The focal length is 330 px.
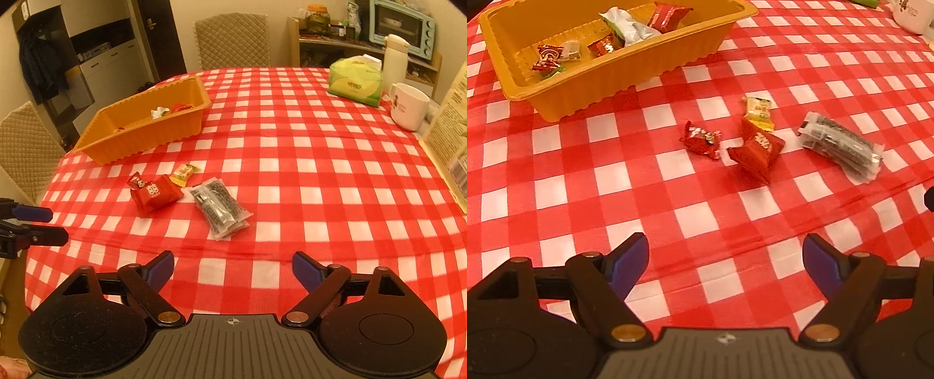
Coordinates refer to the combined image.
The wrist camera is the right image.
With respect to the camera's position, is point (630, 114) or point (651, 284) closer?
point (651, 284)

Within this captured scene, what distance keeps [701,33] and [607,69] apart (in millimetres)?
107

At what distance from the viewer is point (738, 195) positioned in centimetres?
27.5

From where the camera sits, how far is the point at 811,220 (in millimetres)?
266

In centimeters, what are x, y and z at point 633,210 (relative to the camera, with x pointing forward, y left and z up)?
(26.0, 5.3, -1.8)

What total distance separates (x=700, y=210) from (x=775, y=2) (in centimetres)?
41.1

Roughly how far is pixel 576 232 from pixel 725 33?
0.862 feet

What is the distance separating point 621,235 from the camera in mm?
248

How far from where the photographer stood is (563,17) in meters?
0.368

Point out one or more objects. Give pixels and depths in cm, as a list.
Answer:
- tray (691, 51): 33.6 cm

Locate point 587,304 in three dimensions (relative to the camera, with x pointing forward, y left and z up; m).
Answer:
(0.075, 0.028, -0.028)

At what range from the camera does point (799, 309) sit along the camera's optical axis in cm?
22.8

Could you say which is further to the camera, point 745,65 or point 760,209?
point 745,65

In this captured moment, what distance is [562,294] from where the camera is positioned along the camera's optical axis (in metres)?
0.091

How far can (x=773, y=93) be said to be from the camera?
1.143ft

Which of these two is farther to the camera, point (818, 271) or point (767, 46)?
point (767, 46)

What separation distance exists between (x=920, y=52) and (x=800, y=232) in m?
0.460

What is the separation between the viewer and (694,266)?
0.780 feet
